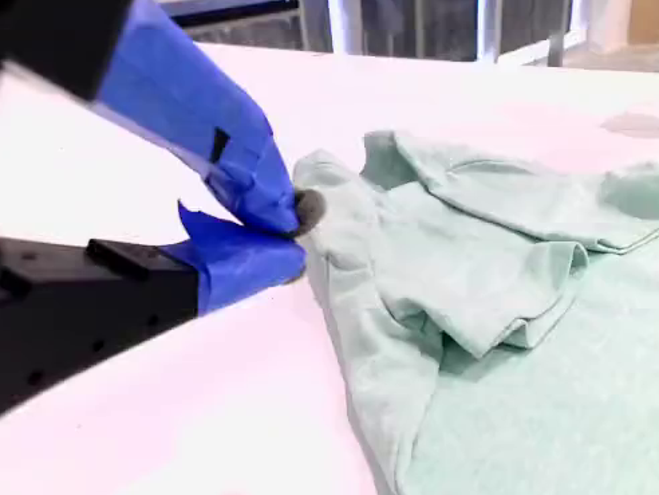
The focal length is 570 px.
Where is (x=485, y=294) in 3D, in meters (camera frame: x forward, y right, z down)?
(0.172, 0.047, 0.016)

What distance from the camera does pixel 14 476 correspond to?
5.58 inches

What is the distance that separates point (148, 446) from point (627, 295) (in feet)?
0.472

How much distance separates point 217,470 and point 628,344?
11.2 cm

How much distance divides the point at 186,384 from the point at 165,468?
1.24 inches

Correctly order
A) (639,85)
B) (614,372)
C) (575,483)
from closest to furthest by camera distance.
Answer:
(575,483), (614,372), (639,85)

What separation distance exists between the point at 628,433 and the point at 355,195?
5.24 inches

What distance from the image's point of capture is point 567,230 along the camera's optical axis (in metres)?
0.209

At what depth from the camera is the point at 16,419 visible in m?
0.161

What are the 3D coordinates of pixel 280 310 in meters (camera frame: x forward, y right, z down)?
(0.196, -0.016, 0.024)

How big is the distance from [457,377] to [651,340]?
0.184 ft

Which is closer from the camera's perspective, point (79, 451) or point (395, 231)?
point (79, 451)

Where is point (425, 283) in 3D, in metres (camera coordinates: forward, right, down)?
(0.177, 0.030, 0.012)

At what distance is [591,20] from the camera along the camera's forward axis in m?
2.200

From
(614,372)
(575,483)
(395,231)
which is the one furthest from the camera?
(395,231)

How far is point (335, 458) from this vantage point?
134mm

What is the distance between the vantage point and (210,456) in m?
0.140

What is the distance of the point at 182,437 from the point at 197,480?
16 millimetres

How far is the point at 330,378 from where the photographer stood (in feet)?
0.523

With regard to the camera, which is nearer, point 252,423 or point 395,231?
point 252,423

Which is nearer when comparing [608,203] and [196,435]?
[196,435]

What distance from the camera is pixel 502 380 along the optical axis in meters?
0.144

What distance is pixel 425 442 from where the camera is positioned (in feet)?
0.421
